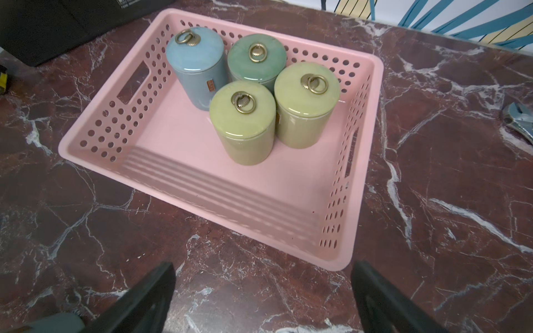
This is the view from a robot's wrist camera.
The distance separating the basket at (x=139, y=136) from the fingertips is 12.2 in.
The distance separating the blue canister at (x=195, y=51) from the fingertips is 10.2 in.
